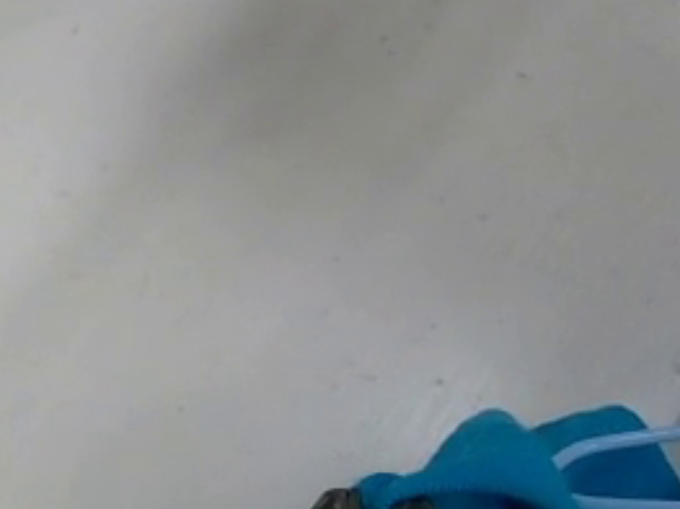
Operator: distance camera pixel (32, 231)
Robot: 43.1 centimetres.
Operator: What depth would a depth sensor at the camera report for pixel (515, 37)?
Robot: 40.7 centimetres.
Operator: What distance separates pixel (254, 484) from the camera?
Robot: 36.1 centimetres.
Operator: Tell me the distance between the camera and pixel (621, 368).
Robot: 34.4 centimetres.
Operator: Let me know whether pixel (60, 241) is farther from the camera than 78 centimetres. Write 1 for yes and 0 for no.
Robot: 0
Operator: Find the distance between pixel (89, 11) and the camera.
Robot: 46.9 centimetres.
